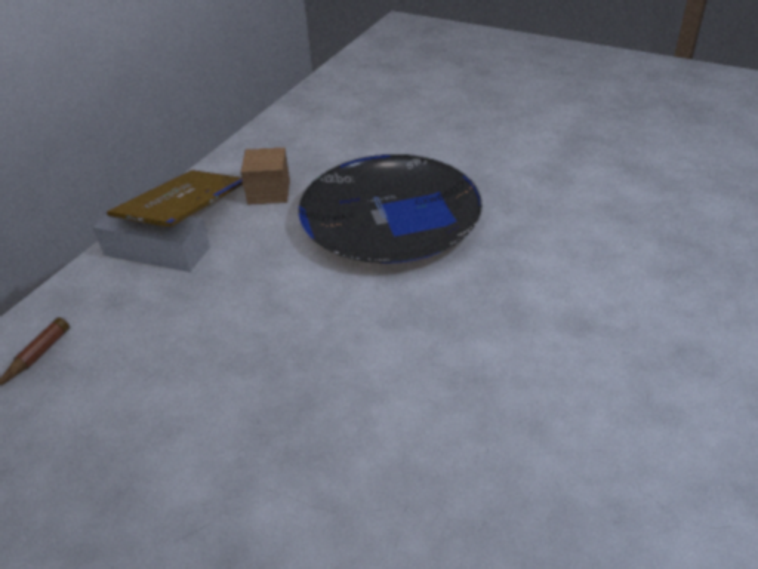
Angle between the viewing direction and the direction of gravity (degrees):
48
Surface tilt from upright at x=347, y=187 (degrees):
70
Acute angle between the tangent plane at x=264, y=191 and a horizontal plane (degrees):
90
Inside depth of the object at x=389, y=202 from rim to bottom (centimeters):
2.1
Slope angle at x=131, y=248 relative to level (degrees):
90
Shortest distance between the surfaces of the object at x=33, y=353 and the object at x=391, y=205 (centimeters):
27.2
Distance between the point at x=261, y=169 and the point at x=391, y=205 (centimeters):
16.6
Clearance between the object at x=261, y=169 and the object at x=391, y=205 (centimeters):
2.6
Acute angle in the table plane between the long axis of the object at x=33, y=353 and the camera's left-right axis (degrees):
66
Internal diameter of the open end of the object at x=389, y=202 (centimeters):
21.7
